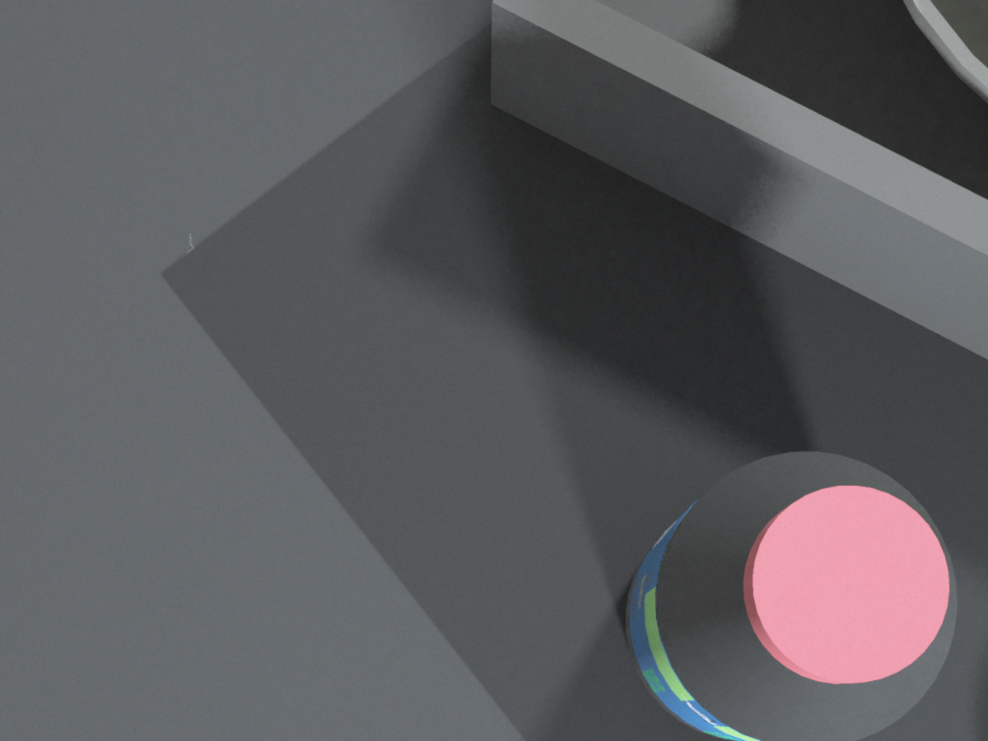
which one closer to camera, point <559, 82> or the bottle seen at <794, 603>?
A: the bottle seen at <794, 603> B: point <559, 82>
A: the bottle seen at <794, 603>
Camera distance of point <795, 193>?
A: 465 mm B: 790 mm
A: 465 mm
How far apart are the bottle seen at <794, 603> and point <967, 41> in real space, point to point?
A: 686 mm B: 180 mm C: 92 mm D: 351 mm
B: 180 mm
